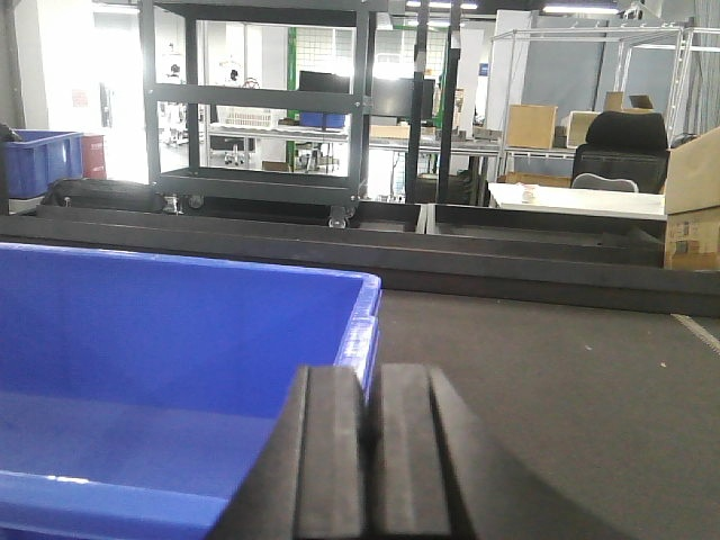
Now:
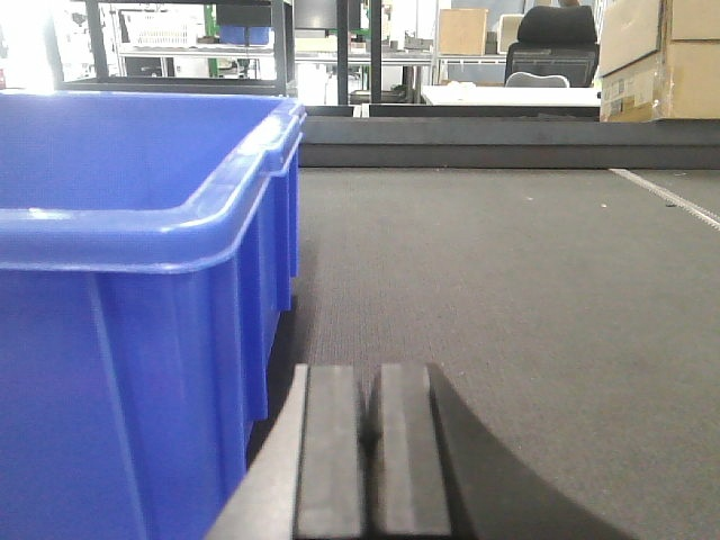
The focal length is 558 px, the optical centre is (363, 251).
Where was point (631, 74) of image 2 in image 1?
[696, 220]
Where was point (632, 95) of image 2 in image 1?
[697, 240]
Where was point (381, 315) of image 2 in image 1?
hidden
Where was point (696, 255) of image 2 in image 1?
out of view
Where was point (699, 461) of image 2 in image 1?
out of view
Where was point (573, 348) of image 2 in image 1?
out of view
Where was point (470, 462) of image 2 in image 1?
on the gripper
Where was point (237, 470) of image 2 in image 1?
out of view
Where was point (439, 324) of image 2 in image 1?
hidden
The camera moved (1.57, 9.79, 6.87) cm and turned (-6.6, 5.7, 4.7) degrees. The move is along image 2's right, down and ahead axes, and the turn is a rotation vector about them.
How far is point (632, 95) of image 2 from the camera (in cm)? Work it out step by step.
Match in image 1: (697, 240)
Lens distortion: small
Without the rotation = (697, 240) rotated by (6.6, -5.7, -4.7) degrees = (624, 153)
Parallax in y = 153 − 95 = 58 px
Pixels from centre = 153 − 251 = -98 px
Depth = (focal length × move down − pixels from centre × move ahead) / parallax = (558 × 9.79 − (-98) × 6.87) / 58 = (5462.82 − (-673.26)) / 58 = 6136.08 / 58 = 105.8 cm
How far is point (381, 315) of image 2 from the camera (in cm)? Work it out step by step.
Match in image 1: hidden, so can't triangulate
Depth ≈ 47.4 cm
